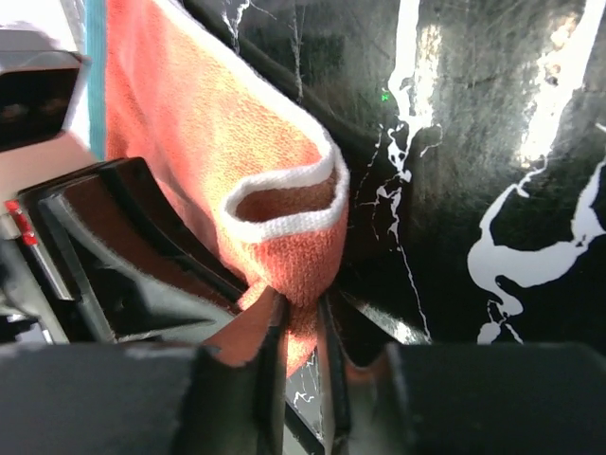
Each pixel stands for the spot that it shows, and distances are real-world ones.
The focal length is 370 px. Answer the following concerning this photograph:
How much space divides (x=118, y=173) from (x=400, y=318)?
144 millimetres

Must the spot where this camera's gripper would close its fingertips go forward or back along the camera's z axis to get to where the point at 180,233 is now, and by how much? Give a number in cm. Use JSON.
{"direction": "forward", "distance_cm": 4.0}

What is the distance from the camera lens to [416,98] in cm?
8.7

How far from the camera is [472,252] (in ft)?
0.297

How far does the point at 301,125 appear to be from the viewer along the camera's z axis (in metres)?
0.120

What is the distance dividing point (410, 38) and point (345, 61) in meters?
0.023

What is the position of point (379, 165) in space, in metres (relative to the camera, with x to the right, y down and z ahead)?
(0.020, -0.019, 0.105)

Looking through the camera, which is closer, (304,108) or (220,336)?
(220,336)

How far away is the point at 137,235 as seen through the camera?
173 millimetres

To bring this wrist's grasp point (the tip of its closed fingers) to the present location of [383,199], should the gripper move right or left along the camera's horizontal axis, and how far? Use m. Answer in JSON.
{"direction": "right", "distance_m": 0.024}

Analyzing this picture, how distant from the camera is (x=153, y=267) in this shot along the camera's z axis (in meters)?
0.169

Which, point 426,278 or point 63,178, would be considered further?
point 63,178

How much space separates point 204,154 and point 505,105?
0.121 metres

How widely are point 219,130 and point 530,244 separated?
0.116m

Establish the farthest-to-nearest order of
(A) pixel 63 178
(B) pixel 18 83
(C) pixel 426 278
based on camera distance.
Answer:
(A) pixel 63 178, (B) pixel 18 83, (C) pixel 426 278

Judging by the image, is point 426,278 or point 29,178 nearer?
point 426,278

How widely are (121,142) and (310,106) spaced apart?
0.516ft

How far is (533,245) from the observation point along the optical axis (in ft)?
0.253

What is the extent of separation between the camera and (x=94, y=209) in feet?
0.528

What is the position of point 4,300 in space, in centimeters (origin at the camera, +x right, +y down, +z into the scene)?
(-15.6, 3.6, 19.0)

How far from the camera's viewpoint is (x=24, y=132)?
16.0cm

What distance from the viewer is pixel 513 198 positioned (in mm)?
77

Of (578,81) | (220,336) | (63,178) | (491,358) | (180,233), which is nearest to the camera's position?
(491,358)

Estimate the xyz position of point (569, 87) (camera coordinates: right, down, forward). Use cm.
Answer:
(4.4, -2.4, 6.2)

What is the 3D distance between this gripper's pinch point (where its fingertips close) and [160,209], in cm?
8.8

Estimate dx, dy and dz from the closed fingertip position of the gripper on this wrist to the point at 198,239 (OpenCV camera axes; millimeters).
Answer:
(-57, -15, 53)

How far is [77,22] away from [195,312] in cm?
35.7
